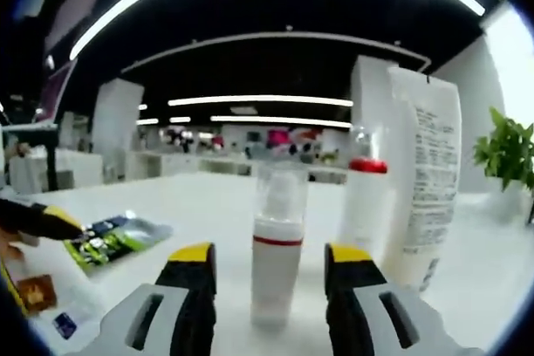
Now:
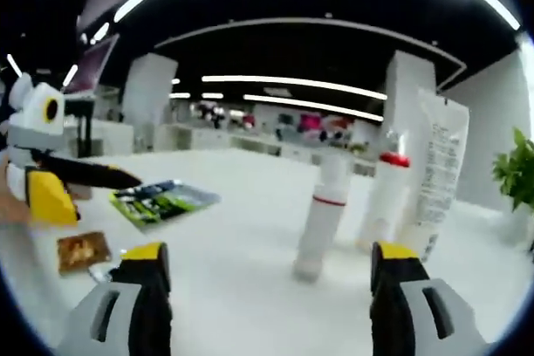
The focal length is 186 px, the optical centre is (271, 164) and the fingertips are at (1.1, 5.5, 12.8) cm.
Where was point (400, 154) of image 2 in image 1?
[374, 158]
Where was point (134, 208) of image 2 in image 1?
[82, 249]
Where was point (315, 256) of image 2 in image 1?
[275, 300]
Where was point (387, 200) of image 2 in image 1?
[365, 213]
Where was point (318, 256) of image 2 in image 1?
[279, 300]
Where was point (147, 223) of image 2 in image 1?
[94, 266]
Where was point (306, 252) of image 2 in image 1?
[263, 295]
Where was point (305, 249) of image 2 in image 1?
[261, 291]
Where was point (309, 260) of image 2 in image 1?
[268, 305]
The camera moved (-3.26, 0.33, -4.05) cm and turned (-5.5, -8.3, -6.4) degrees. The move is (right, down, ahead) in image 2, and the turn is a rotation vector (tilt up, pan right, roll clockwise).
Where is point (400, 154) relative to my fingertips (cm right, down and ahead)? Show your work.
In image 1: (374, 158)
Lens distortion: too large to triangulate
Estimated depth ≈ 17.9 cm
Right of the camera ≈ 15.1 cm
Down from the camera ≈ -1.2 cm
Offset = (right, down, depth) - fingertips = (15.1, -1.2, 17.9) - (1.1, 5.5, 12.8) = (14.0, -6.7, 5.1) cm
Would the fingertips close on that exact spot? no
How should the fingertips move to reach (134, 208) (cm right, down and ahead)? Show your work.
In image 1: (82, 249)
Lens distortion: too large to triangulate
Estimated depth ≈ 20.0 cm
Right of the camera ≈ -18.9 cm
Down from the camera ≈ 6.1 cm
Offset = (right, down, depth) - fingertips = (-18.9, 6.1, 20.0) - (1.1, 5.5, 12.8) = (-20.0, 0.6, 7.2) cm
Would the fingertips close on that exact spot? no
